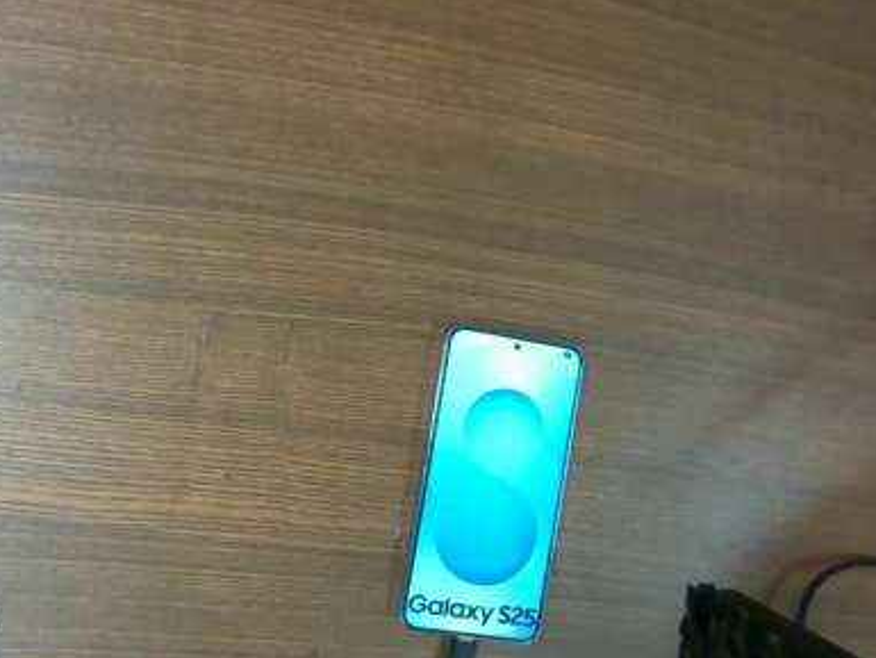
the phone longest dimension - 14.4 centimeters
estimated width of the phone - 6.9 centimeters
